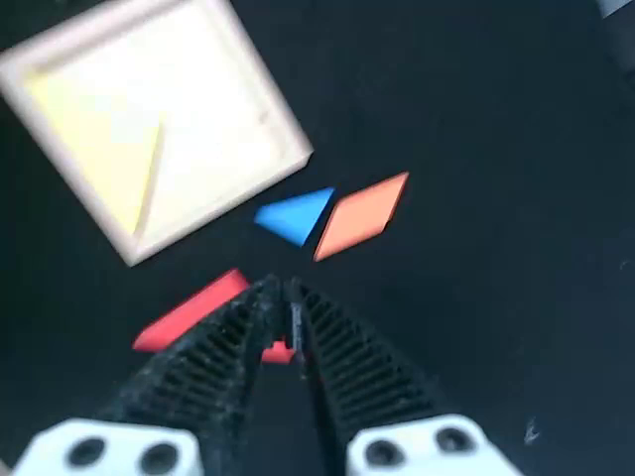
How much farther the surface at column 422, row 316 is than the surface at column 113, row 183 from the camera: 6.7 centimetres.
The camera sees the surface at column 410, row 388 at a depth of 9.1 centimetres.
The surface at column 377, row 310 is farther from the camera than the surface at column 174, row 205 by 4.7 centimetres.
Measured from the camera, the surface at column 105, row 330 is 26.0 centimetres away.
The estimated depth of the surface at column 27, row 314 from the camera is 24.8 centimetres.
